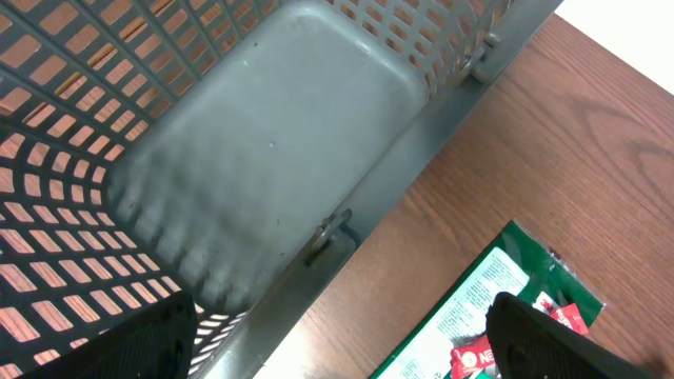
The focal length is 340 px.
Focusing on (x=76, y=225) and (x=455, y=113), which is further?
(x=76, y=225)

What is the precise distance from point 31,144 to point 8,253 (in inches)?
4.13

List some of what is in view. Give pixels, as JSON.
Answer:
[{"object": "grey mesh basket", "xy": [264, 158]}]

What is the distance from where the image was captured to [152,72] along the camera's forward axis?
34.7 centimetres

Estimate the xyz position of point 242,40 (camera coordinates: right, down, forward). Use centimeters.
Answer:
(-12.5, -19.4, 44.1)

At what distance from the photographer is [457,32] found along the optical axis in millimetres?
324

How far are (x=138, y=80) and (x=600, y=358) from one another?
0.414m

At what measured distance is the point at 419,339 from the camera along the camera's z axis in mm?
377

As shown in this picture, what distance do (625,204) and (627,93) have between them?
0.154 m

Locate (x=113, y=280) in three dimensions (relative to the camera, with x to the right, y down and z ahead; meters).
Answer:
(-0.206, 0.082, 0.309)

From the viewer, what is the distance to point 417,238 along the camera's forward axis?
1.342 feet

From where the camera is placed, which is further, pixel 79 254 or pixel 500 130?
pixel 500 130

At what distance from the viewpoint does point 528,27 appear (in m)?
0.205

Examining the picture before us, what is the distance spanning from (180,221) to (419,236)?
28.4 cm

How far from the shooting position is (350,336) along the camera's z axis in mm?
386

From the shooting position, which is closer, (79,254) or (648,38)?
(79,254)

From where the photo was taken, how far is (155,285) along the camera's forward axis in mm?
361

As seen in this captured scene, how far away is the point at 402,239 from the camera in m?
0.409
